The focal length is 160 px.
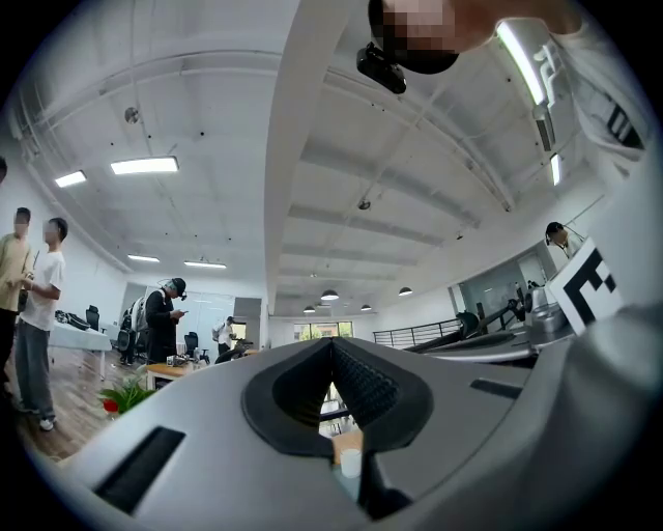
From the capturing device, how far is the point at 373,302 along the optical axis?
28.907 feet

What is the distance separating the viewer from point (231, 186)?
105.92 inches

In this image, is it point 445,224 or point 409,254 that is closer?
point 445,224

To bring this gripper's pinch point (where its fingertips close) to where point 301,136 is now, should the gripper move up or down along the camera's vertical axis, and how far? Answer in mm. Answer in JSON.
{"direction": "up", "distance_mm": 805}

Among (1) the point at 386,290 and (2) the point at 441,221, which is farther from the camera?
(1) the point at 386,290

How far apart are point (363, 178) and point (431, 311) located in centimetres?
610.8

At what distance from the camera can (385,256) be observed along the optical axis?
609.2 centimetres

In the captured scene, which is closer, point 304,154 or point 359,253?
point 304,154

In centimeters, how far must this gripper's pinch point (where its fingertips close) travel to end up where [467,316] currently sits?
145.0

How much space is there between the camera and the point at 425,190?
119.87 inches

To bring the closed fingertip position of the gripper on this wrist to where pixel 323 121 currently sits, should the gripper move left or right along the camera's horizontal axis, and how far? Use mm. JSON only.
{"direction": "left", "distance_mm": 110}

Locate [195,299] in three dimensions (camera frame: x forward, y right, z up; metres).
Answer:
(4.426, -4.768, -1.261)

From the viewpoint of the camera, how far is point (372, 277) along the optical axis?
24.317ft

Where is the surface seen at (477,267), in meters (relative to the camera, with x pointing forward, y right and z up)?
(4.401, 5.234, -0.129)

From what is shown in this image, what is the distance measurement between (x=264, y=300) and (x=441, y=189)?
636.6 cm

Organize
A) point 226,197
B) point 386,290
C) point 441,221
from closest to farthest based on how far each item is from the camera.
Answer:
point 226,197 → point 441,221 → point 386,290

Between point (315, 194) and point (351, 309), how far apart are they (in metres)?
6.908

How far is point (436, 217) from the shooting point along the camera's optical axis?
4.069 m

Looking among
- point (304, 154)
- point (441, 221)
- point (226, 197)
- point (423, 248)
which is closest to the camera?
point (304, 154)

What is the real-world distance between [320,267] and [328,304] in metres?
3.031

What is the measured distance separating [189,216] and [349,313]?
321.88 inches

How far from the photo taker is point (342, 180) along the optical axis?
2939 mm

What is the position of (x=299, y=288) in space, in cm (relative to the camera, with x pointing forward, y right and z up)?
(765.9, -154.3, -126.9)

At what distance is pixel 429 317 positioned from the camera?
5.933 m

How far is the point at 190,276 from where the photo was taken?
450.9 centimetres

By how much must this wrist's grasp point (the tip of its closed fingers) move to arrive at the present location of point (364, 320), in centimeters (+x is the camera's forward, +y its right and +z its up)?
(872.6, 196.3, -335.7)

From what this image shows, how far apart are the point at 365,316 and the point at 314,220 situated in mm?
7089
